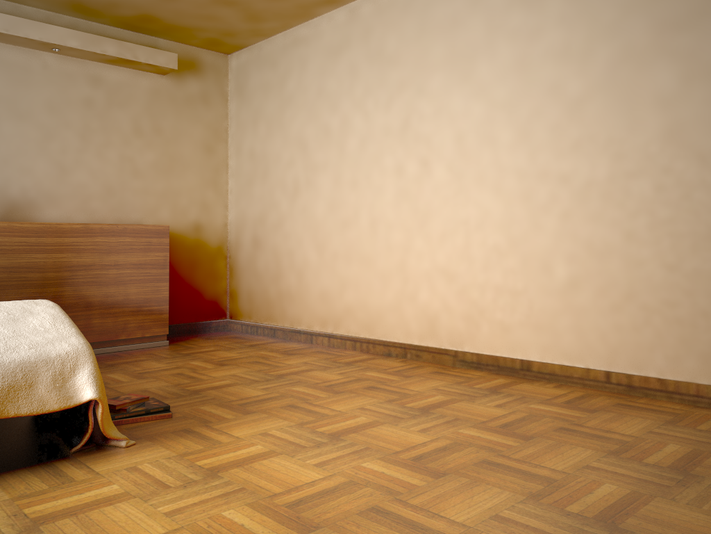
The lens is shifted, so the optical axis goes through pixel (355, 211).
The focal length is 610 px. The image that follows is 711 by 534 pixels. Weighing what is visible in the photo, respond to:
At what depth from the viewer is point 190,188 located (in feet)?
17.2

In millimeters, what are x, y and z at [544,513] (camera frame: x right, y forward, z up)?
(500, 1620, -796)

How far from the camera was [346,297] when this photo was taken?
14.3 feet

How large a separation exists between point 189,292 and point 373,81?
2399 millimetres

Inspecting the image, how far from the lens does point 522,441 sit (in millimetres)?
2220

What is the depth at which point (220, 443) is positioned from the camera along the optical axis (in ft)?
7.35

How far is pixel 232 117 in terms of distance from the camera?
18.0ft

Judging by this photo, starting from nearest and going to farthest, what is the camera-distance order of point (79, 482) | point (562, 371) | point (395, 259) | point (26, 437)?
point (79, 482)
point (26, 437)
point (562, 371)
point (395, 259)

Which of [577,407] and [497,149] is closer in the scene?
[577,407]

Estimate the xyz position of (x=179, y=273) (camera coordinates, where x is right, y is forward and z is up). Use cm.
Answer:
(-147, 513, -52)

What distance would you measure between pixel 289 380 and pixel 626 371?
5.57ft

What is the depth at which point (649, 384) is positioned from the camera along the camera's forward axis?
9.33ft

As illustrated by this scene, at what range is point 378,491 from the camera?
178cm

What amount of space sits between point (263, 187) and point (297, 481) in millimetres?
3468

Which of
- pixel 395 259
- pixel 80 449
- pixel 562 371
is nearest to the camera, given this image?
pixel 80 449

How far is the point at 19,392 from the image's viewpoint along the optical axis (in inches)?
77.3

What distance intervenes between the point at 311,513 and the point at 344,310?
2725 millimetres

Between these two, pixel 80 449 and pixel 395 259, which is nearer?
pixel 80 449

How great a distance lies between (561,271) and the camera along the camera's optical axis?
3.18 m

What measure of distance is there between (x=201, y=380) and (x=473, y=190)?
1866 mm

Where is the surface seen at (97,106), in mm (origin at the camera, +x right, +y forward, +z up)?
(-1991, 4734, 809)

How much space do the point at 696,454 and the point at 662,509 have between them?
543mm

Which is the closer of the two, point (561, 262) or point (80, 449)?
point (80, 449)
